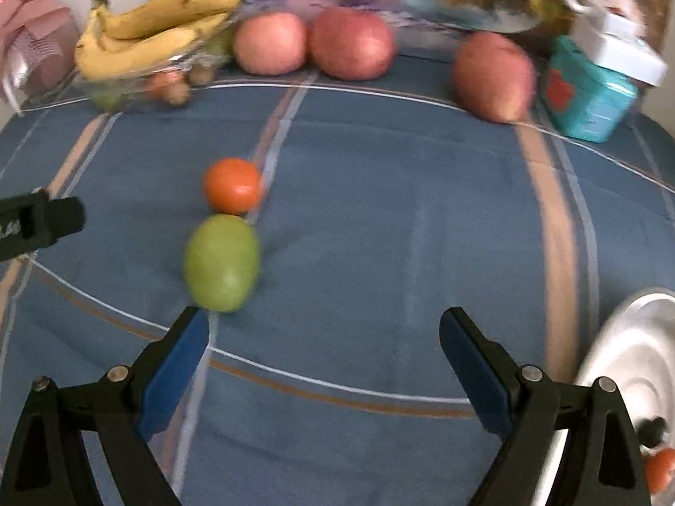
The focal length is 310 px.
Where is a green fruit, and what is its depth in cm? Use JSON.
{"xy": [222, 253], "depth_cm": 14.2}
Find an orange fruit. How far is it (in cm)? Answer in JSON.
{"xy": [233, 190], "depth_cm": 17.2}
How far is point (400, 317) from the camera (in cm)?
15.2
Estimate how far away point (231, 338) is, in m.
0.150
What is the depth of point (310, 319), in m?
0.154
